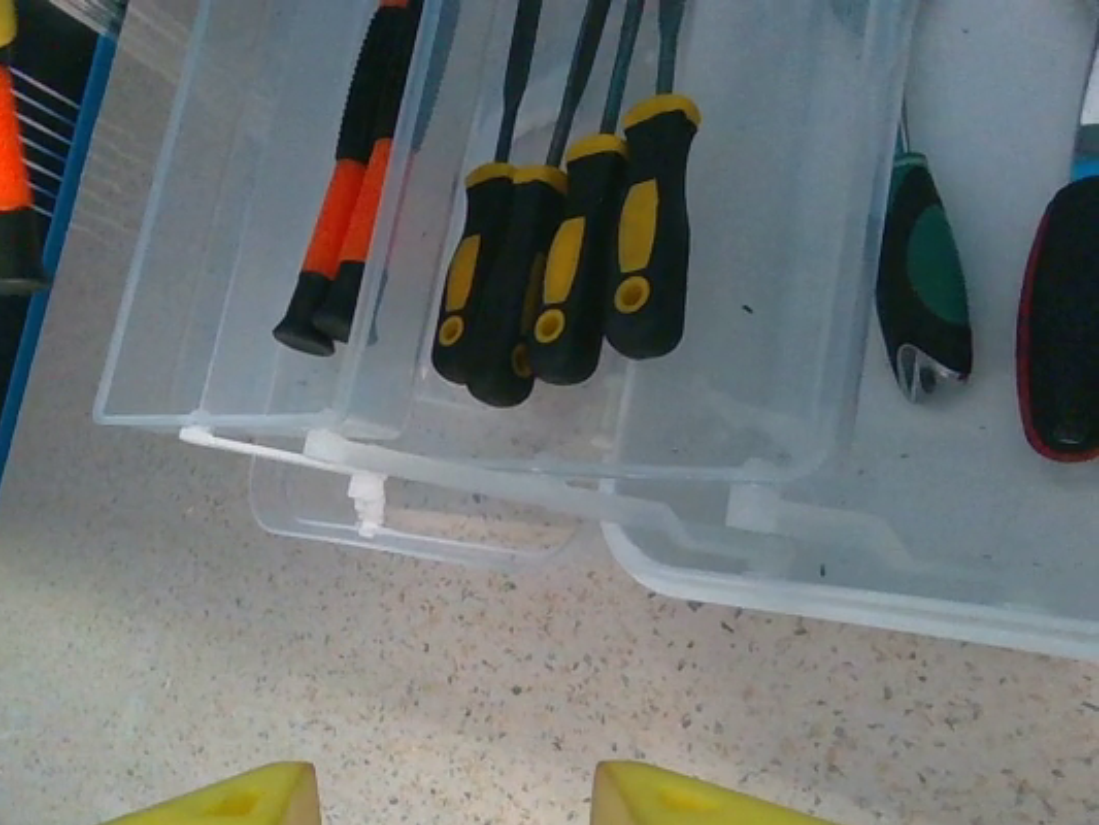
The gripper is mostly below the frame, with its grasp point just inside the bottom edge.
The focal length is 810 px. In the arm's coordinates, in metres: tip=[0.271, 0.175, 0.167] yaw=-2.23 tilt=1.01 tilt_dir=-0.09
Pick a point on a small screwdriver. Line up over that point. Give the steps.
Small screwdriver: pixel (652, 252)
Spot straight below the gripper: (856, 790)
Gap right in the image ≈ 0.003 m
Gap up in the image ≈ 0.111 m
Image right, in the arm's axes = (cos(yaw), sin(yaw)) = (cos(-2.23), sin(-2.23)) = (-0.612, -0.790)
Image up, in the arm's axes = (-sin(yaw), cos(yaw)) = (0.790, -0.612)
Move = gap right × image right + gap up × image up = 0.003 × (-0.612, -0.790) + 0.111 × (0.790, -0.612) = (0.086, -0.070) m
New position = tip + move = (0.271, 0.175) + (0.086, -0.070) = (0.357, 0.105) m
Length of the move = √(0.086² + (-0.070)²) = 0.111 m
Lined up already (within 0.02 m)? 0.111 ≥ 0.02, so no
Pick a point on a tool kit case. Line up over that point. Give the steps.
Tool kit case: pixel (757, 469)
Spot straight below the gripper: (856, 790)
Gap right in the image ≈ 0.020 m, ignoring height (the point only appears left of the landing spot because of the viewpoint)
Gap up in the image ≈ 0.054 m
Image right, in the arm's axes = (cos(yaw), sin(yaw)) = (cos(-2.23), sin(-2.23)) = (-0.612, -0.790)
Image up, in the arm's axes = (-sin(yaw), cos(yaw)) = (0.790, -0.612)
Move = gap right × image right + gap up × image up = 0.020 × (-0.612, -0.790) + 0.054 × (0.790, -0.612) = (0.030, -0.049) m
New position = tip + move = (0.271, 0.175) + (0.030, -0.049) = (0.301, 0.126) m
Length of the move = √(0.030² + (-0.049)²) = 0.057 m
Lined up already (within 0.02 m)? 0.057 ≥ 0.02, so no
